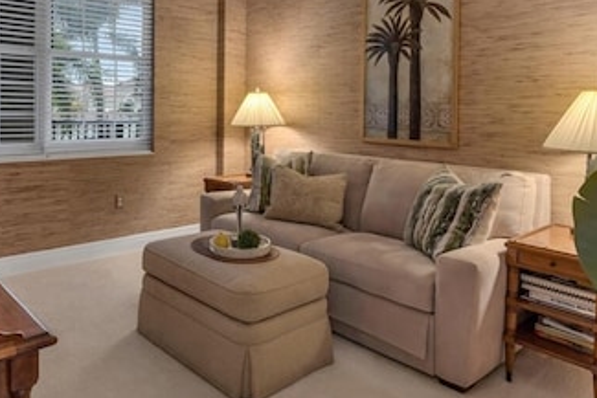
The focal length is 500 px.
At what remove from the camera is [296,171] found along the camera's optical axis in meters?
3.66

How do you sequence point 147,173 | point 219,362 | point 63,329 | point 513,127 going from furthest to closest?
point 147,173 > point 513,127 > point 63,329 > point 219,362

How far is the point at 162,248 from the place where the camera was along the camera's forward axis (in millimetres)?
2625

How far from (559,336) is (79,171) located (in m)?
3.28

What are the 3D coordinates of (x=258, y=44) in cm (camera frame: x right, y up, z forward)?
(-41, 151, 474)

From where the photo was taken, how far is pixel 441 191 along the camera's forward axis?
9.51 ft

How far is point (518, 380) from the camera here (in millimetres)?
2711

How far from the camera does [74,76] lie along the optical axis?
381 cm

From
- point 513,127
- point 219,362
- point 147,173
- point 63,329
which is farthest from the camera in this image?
point 147,173

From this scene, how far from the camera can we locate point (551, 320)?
2.60 metres

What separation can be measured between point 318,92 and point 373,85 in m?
0.58

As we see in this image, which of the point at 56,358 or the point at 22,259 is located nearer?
the point at 56,358

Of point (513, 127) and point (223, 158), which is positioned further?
point (223, 158)

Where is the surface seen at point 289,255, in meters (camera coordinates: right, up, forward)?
(-0.07, -0.28, 2.61)

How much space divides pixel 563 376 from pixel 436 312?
721 mm

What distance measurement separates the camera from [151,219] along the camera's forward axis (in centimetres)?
441

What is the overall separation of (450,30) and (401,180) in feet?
3.55

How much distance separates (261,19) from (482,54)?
215 cm

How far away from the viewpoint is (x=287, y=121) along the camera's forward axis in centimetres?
459

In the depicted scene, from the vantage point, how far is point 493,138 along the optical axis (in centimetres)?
340

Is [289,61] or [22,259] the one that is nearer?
[22,259]

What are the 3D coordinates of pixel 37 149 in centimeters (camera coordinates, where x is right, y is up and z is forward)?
(-207, 38, 364)

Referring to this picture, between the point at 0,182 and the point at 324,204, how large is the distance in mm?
2347
